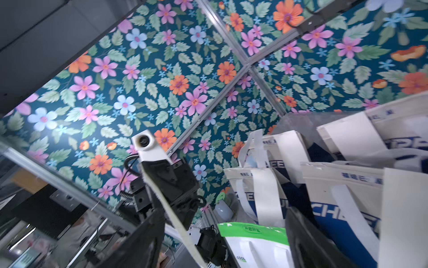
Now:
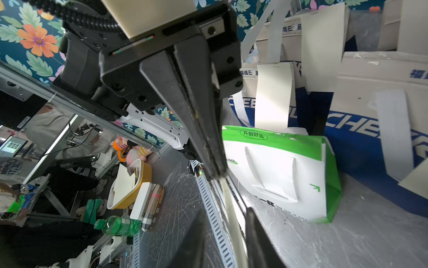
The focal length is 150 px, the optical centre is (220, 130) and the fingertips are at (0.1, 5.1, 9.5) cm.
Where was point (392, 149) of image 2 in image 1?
[359, 230]
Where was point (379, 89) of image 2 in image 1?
[332, 185]
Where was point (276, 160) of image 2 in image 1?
[274, 252]
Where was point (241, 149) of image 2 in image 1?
[246, 245]
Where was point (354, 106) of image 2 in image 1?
[325, 197]
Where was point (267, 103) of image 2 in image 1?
[263, 197]
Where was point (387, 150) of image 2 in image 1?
[357, 231]
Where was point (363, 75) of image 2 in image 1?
[318, 176]
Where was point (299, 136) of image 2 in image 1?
[281, 229]
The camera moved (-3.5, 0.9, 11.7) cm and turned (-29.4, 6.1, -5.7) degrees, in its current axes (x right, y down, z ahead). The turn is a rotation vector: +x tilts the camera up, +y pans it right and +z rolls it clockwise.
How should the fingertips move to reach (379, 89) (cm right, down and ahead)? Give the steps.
In image 1: (332, 185)
Lens distortion: small
Without the rotation = (332, 185) rotated by (29.4, -6.1, 5.7) degrees = (301, 113)
Shift in x = 301 - 379 = -78 px
Pixels from centre = 301 - 220 = 81 px
Depth = (focal length × move right - pixels from centre × move ahead) / shift = (150 × (-3.5) - 81 × 11.7) / (-78) = (-525 - 947.7) / (-78) = -1472.7 / (-78) = 18.9 cm
Right of the camera ≈ 20.0 cm
Down from the camera ≈ -4.8 cm
Offset = (right, down, depth) - fingertips = (20.0, -4.8, 18.9) - (0.1, 5.1, 9.5) = (19.9, -9.9, 9.4) cm
Would closing now pinch that exact spot? no
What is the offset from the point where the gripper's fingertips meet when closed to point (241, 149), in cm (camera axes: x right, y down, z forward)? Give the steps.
In image 1: (246, 245)
Lens distortion: small, but non-square pixels can throw off triangulation
Estimated depth ≈ 27.3 cm
Right of the camera ≈ 3.7 cm
Down from the camera ≈ 3.2 cm
Offset = (right, down, depth) - fingertips = (3.7, 3.2, 27.3) - (0.1, 5.1, 9.5) = (3.6, -1.9, 17.8) cm
Would closing now pinch that exact spot? no
